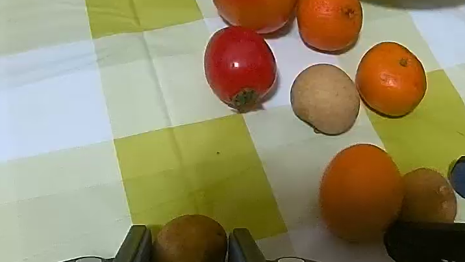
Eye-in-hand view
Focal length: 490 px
* **the orange fruit located at (329,12) → the red cherry tomato located at (239,60) length:** 5 cm
* **width (the red cherry tomato located at (239,60)):** 3 cm
* **the orange fruit located at (329,12) distance from lens:** 21 cm
* **depth at the red cherry tomato located at (239,60):** 19 cm
